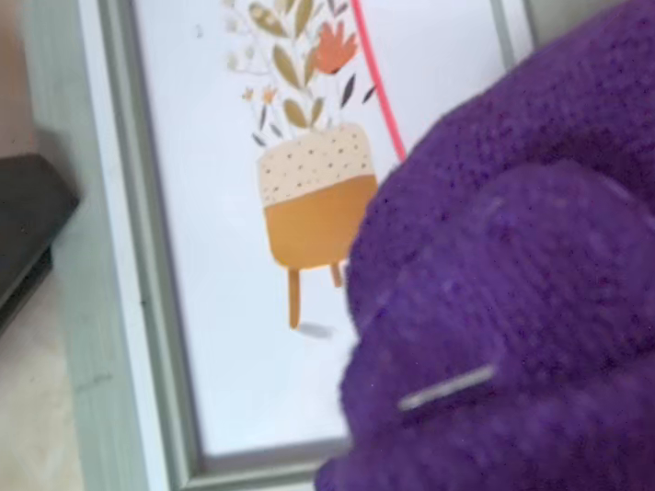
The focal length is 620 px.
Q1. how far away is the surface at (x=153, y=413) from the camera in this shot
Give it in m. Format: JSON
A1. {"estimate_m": 0.168}

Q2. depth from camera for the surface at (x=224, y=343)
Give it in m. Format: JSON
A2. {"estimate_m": 0.162}

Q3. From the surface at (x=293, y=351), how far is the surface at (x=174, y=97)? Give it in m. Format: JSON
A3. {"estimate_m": 0.069}

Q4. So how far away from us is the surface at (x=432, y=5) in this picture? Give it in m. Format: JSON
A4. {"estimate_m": 0.129}

